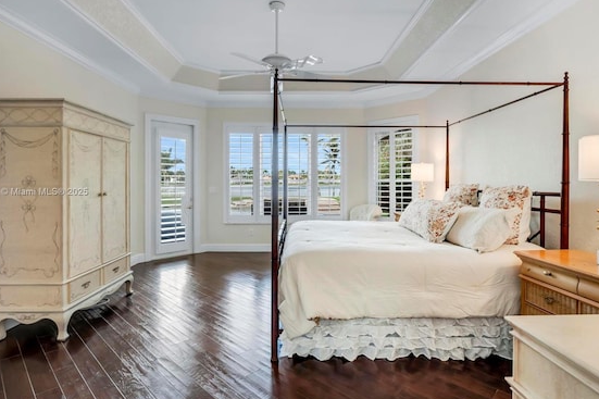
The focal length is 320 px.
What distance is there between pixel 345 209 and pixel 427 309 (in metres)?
3.78

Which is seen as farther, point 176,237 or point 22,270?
point 176,237

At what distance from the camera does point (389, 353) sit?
7.85ft

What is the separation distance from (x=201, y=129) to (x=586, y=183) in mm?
5298

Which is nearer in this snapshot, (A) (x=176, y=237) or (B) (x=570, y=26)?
(B) (x=570, y=26)

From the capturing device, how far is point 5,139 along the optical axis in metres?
2.65

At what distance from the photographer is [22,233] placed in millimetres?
2684

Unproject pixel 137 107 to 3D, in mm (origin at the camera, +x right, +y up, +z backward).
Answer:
(-2550, 1455, -5048)

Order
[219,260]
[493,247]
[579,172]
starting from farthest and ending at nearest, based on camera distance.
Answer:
[219,260], [493,247], [579,172]

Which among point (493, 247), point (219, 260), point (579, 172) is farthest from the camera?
point (219, 260)

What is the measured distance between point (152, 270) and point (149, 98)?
2.72 m

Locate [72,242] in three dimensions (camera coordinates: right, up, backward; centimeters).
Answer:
(-197, -37, -280)

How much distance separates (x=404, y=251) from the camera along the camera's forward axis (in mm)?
2427

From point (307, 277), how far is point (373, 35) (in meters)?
3.10

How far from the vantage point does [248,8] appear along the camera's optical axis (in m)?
3.25

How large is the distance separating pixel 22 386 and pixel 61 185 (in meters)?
1.47

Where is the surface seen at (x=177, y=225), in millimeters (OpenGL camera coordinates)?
(-2111, -448, -5610)

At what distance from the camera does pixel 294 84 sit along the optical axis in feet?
17.8

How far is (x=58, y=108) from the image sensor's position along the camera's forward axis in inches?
105

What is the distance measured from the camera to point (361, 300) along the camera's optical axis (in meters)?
2.31

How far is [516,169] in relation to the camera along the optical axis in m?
3.22

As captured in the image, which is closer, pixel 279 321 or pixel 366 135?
pixel 279 321

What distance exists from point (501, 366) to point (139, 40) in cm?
470
